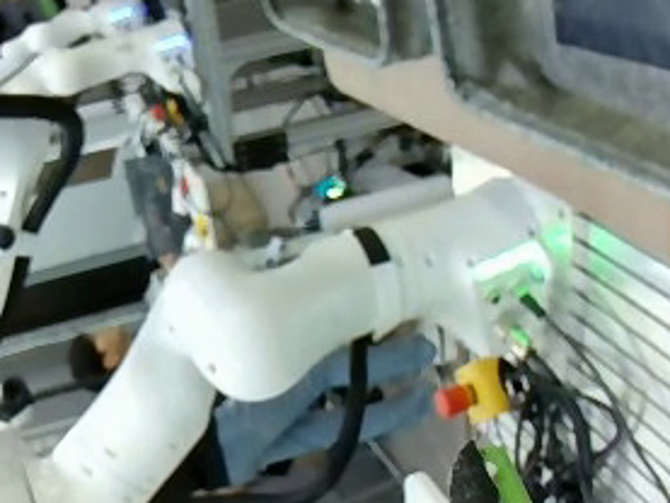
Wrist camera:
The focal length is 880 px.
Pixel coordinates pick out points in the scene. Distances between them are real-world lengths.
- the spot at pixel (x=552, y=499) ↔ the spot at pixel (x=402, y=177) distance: 72.0 inches
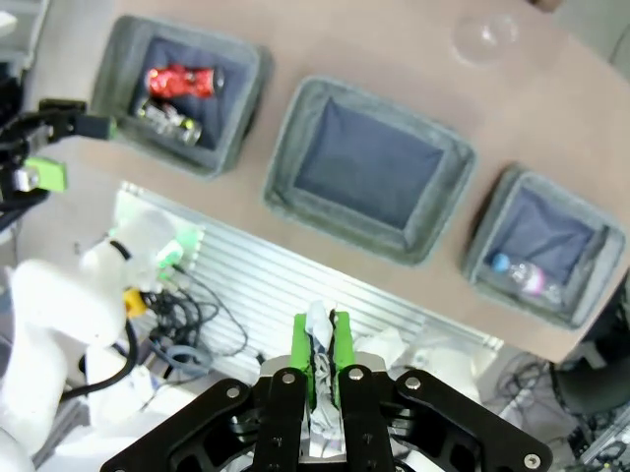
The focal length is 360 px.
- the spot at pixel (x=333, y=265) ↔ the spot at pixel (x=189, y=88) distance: 15.8 inches
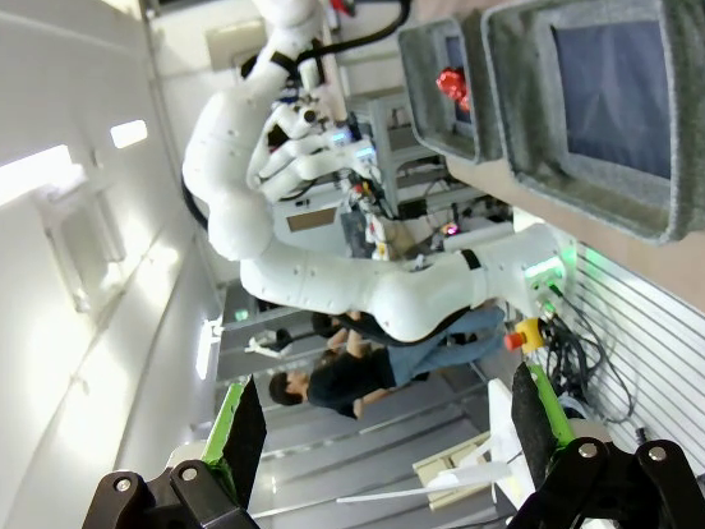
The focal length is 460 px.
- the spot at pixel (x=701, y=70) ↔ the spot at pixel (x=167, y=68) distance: 257.0 inches
